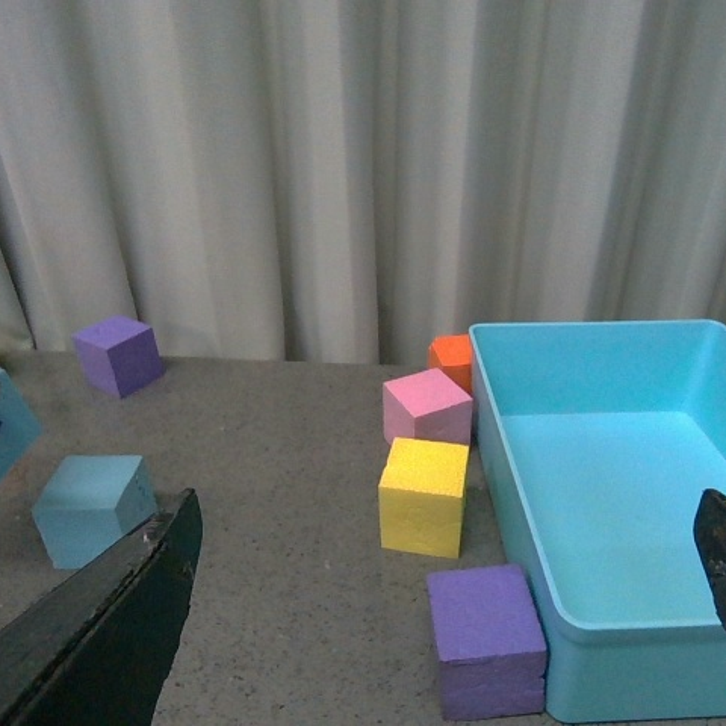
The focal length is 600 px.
What about the turquoise bin near (629, 501), within 30 cm of the jaw tips? Reply YES or NO.
=> NO
